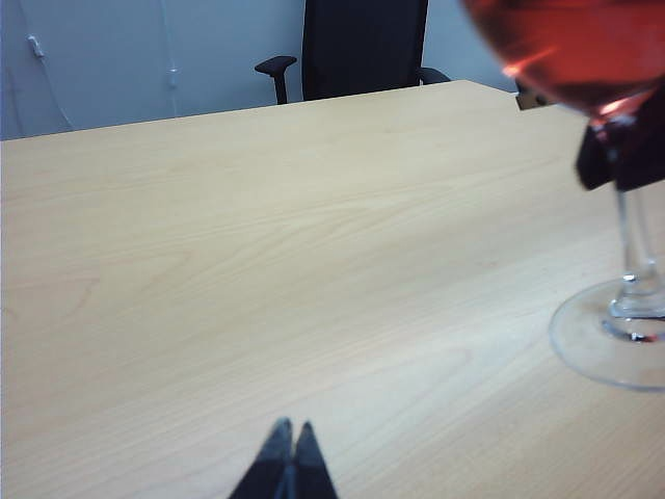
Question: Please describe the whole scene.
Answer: A pale wood-grain tabletop fills most of the view, with the dark tips of a gripper visible at the bottom edge. On the right, a stemmed glass holding red liquid is partly cut off by the frame, with a dark object beside its stem. Behind the table are a black chair with armrests and a bluish-grey wall with thin cords hanging against it.

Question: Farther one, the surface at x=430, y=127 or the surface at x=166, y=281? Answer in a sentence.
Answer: The surface at x=430, y=127 is deeper.

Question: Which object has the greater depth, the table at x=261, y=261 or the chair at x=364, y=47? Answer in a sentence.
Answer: I'd go with the chair.

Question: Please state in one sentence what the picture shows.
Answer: The picture shows a light wooden table with a stemmed glass of red liquid at the right and a dark chair behind it.

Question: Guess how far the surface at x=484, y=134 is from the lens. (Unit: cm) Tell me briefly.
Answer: About 70.0cm from the camera.

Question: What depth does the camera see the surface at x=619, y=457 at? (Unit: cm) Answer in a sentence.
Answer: It's about 25.4cm away.

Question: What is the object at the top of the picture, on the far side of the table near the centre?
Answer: A black office chair.

